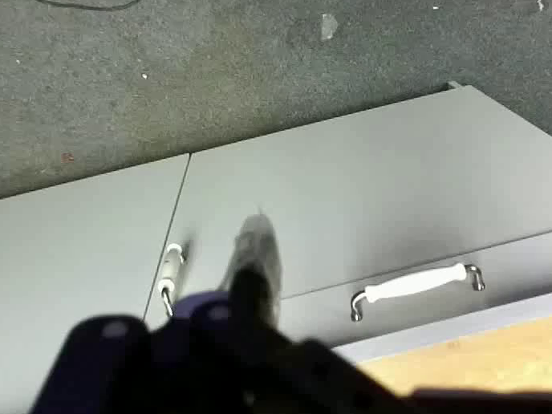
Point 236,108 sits 1.3 m from the camera.
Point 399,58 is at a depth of 1.3 m.
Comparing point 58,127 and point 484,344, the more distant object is point 58,127.
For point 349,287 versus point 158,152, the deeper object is point 158,152.
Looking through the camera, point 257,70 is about 1.3 m away.
